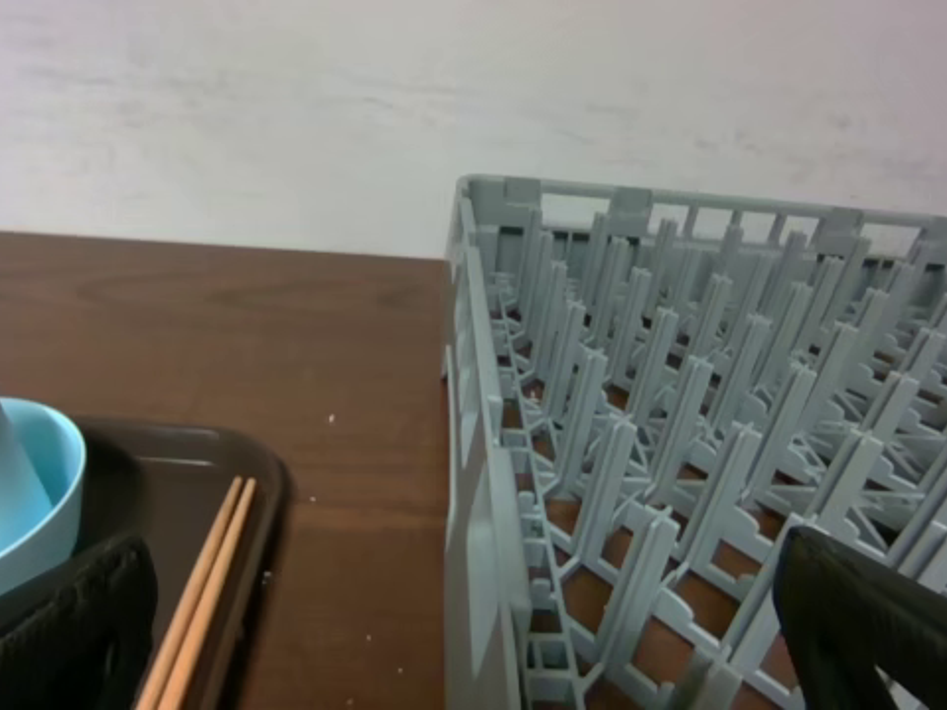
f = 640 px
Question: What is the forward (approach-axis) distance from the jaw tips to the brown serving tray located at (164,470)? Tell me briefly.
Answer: The brown serving tray: 0.211 m.

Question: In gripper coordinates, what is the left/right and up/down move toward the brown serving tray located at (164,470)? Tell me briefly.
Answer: Shift 0.154 m to the left and 0.128 m down.

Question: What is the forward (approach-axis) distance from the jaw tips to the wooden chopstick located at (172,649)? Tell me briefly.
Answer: The wooden chopstick located at (172,649): 0.103 m.

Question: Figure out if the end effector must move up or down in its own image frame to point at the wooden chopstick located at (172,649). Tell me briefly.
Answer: Should be down.

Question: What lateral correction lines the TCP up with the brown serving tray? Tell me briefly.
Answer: For the brown serving tray: 0.154 m to the left.

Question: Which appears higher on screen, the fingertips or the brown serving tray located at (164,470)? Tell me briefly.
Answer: In the frame, the brown serving tray located at (164,470) appears higher than the fingertips.

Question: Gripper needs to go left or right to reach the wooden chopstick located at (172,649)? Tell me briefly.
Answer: Left, no doubt.

